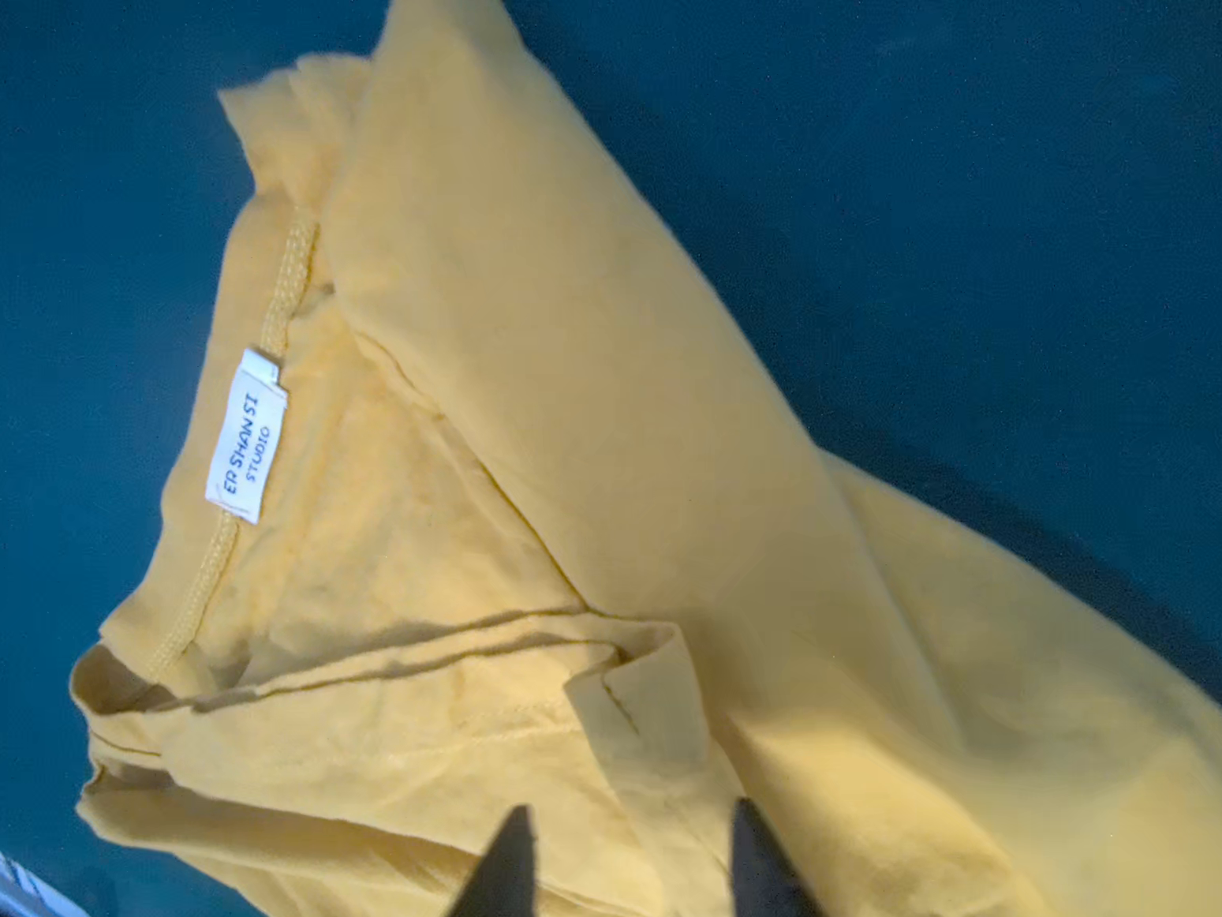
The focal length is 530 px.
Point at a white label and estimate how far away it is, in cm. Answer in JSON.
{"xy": [257, 399], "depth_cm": 14.1}
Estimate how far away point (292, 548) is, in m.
0.15
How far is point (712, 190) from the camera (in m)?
0.12
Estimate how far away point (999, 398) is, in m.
0.11
